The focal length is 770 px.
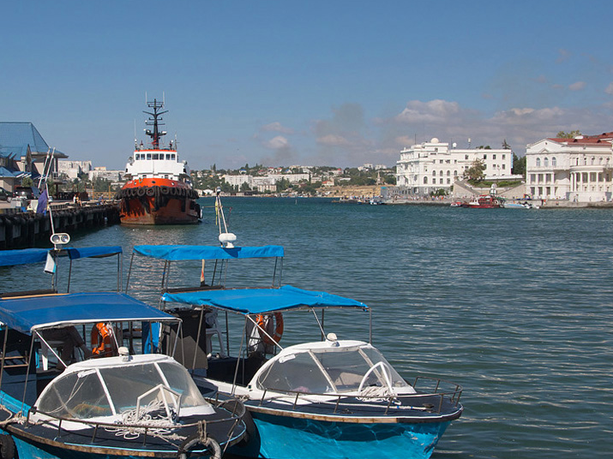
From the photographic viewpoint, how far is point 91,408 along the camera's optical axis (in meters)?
9.50

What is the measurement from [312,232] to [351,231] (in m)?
4.25

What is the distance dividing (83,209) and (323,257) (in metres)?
27.6

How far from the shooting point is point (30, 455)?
9.59 metres

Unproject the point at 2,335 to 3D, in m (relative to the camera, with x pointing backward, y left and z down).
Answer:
(-12.58, 5.08, 1.77)

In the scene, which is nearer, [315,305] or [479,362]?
[315,305]

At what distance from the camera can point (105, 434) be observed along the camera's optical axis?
9.01m

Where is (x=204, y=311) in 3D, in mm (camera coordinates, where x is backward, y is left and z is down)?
(-13388, 1783, 1431)

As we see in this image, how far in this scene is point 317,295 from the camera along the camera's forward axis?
41.2 feet

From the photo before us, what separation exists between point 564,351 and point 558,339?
1485 mm

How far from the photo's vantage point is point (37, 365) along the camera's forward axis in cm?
1250

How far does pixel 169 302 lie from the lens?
14043 mm

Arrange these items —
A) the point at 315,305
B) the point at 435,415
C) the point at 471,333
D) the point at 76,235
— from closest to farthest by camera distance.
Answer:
the point at 435,415 < the point at 315,305 < the point at 471,333 < the point at 76,235

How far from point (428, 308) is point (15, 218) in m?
28.4

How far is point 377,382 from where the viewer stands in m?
11.1

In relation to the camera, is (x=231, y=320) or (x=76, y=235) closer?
(x=231, y=320)

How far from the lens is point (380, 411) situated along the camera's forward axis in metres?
10.2

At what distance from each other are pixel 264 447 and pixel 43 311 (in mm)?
3687

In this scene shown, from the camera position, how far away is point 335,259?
42.4 m

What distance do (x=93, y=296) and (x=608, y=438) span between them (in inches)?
334

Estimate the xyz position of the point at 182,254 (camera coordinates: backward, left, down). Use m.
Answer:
(-13.76, 2.23, 0.46)

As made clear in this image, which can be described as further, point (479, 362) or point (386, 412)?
point (479, 362)

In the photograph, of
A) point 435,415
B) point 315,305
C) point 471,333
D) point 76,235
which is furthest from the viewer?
point 76,235
